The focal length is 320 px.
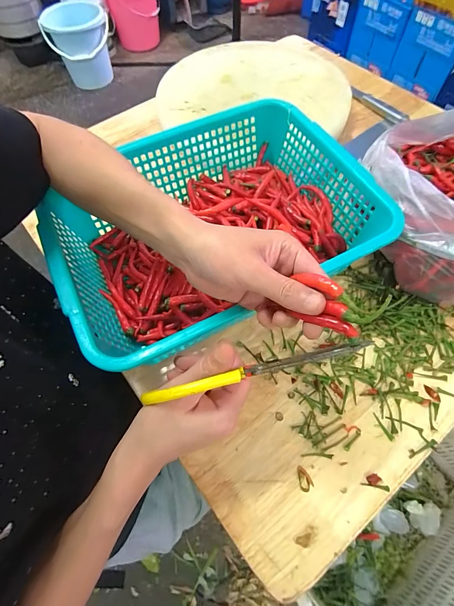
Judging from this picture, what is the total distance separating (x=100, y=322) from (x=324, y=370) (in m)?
0.278

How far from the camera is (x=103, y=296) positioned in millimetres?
419

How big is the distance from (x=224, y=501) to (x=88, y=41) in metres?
2.359

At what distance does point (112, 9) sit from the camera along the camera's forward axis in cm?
203.8

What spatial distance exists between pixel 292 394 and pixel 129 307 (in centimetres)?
23.7

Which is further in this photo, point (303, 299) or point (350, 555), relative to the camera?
point (350, 555)

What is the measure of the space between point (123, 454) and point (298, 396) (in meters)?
0.214

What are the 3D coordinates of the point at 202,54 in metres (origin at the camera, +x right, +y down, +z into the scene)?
(-0.052, -0.540, 0.699)

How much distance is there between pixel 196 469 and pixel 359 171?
406mm

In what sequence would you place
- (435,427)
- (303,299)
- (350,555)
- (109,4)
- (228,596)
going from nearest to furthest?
(303,299)
(435,427)
(350,555)
(228,596)
(109,4)

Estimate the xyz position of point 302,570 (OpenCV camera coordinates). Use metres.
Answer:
(0.074, 0.263, 0.316)

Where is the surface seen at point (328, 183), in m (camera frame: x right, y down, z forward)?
(0.142, -0.168, 0.451)

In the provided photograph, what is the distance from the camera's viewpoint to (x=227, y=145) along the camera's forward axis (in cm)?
50.2

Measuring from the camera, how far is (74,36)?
70.59 inches

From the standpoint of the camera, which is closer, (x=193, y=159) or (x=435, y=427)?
(x=435, y=427)

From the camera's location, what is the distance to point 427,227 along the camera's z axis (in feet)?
1.246

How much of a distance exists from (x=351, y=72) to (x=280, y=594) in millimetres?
924

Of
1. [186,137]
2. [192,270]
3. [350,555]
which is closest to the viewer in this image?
[192,270]

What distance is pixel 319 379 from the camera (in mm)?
398

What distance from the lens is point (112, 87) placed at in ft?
7.000

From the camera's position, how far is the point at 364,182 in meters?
0.398

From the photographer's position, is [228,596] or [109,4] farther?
[109,4]

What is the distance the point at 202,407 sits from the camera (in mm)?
275
